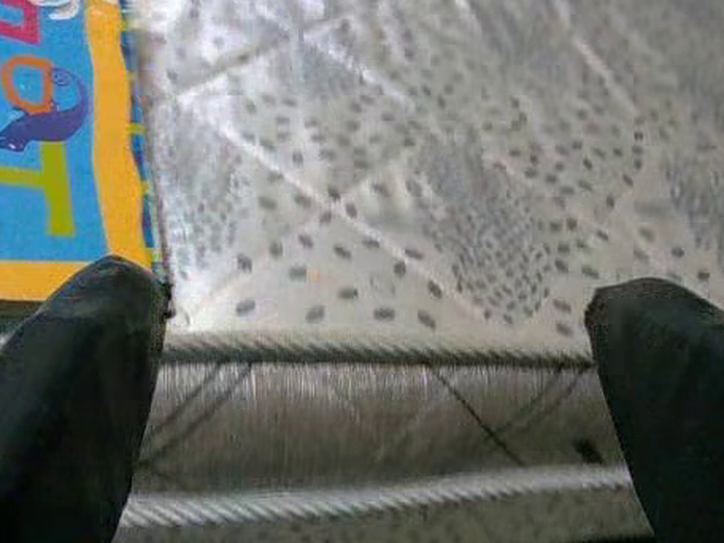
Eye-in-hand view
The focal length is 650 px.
Operator: Is it pixel 693,94 or pixel 651,315 that's closer to the camera?
A) pixel 651,315 B) pixel 693,94
Robot: A)
Operator: Is pixel 234,278 more in the foreground than pixel 716,413?
A) No B) Yes
Robot: A)
Operator: Depth estimate for pixel 2,407, please.
A) 1.7 cm B) 4.0 cm C) 6.0 cm D) 2.6 cm
Robot: C)
Operator: Tell me the distance from the camera to pixel 151,111.
A) 30.2 cm B) 90.1 cm C) 17.5 cm D) 52.2 cm
Robot: A)
Operator: For this image, determine the depth of pixel 475,423.
A) 44.8 cm B) 9.8 cm C) 27.0 cm D) 16.3 cm
Robot: C)
